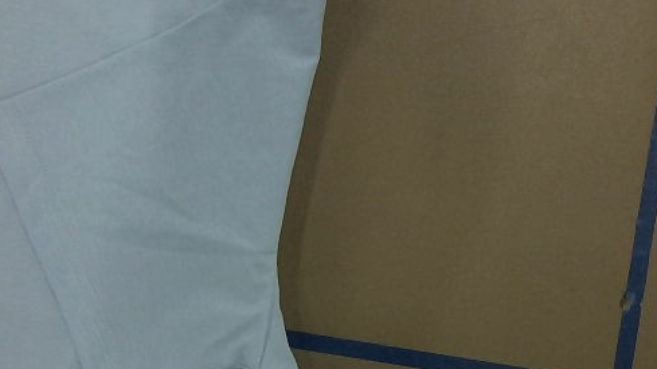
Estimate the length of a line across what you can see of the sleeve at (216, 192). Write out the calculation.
Actual size ≈ 17.6 cm
Opposite edges: (154, 36), (269, 322)
Size in pixels = √((269 - 154)² + (322 - 36)²) = 308 px
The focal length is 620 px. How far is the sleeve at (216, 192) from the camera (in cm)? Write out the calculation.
Distance from the camera = focal length · actual size / size in pixels = 620 · 17.6 / 308 = 35.4 cm
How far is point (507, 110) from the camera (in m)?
0.35
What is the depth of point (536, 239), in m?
0.35
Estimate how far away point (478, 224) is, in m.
0.35
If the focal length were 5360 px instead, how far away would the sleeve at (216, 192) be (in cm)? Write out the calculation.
Distance from the camera = focal length · actual size / size in pixels = 5360 · 17.6 / 308 = 306.3 cm
